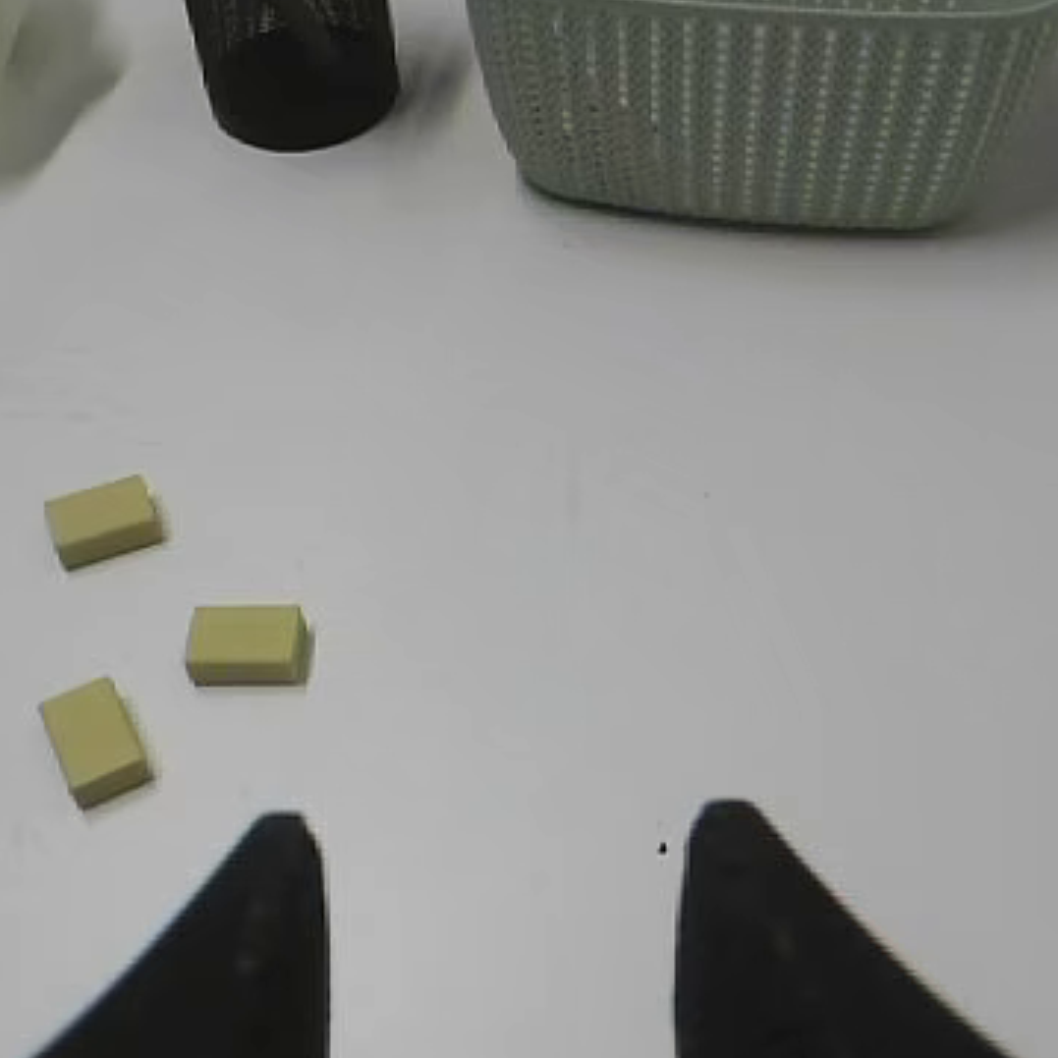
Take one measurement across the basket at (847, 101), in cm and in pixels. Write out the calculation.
True size: about 17.2 cm
Edge pixels: (493, 100), (1024, 100)
Size in pixels = 1024 - 493 = 531 px
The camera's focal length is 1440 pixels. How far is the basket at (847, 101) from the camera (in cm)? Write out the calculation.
Depth = focal length * true size / size in pixels = 1440 * 17.2 / 531 = 46.6 cm
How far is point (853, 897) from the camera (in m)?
0.353
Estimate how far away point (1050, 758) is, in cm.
37.3
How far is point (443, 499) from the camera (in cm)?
44.1
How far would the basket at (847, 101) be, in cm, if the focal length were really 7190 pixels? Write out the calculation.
Depth = focal length * true size / size in pixels = 7190 * 17.2 / 531 = 232.9 cm
